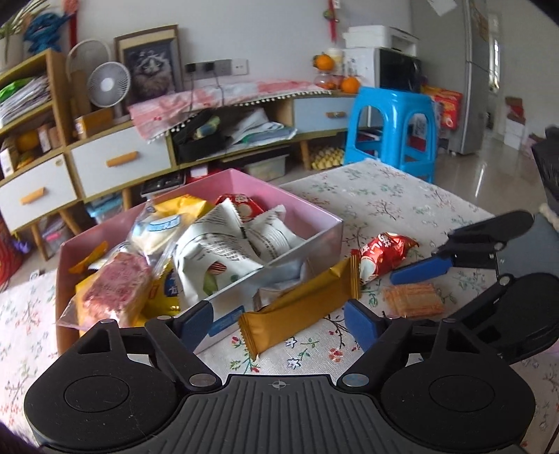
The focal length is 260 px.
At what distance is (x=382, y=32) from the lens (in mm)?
945

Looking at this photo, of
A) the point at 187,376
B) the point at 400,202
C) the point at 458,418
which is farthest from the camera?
the point at 400,202

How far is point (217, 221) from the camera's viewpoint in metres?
0.192

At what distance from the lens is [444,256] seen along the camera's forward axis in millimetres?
181

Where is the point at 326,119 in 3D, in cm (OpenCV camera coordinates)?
(21.7, -58.0, 113.4)

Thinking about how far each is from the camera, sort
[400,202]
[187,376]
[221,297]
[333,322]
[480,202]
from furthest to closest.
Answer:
1. [480,202]
2. [400,202]
3. [333,322]
4. [221,297]
5. [187,376]

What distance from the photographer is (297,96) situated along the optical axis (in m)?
1.006

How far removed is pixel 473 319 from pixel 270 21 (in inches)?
57.33

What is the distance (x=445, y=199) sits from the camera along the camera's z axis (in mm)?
351

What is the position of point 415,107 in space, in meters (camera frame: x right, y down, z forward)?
(0.549, -0.544, 0.856)

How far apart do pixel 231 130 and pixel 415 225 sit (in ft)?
3.014

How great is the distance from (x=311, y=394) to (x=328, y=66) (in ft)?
4.930

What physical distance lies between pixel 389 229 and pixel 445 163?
1695 mm

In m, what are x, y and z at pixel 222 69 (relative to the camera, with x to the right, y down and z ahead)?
(-0.274, -0.817, 1.025)

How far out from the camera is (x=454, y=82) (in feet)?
4.269

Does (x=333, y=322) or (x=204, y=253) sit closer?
(x=204, y=253)

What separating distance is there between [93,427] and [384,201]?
0.381 m

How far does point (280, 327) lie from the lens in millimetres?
171

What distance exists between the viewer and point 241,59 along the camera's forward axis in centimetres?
104.3

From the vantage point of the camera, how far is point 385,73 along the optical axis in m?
1.101

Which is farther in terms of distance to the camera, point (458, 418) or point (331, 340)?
point (331, 340)

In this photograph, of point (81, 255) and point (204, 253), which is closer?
point (204, 253)

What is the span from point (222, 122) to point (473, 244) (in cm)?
103.2
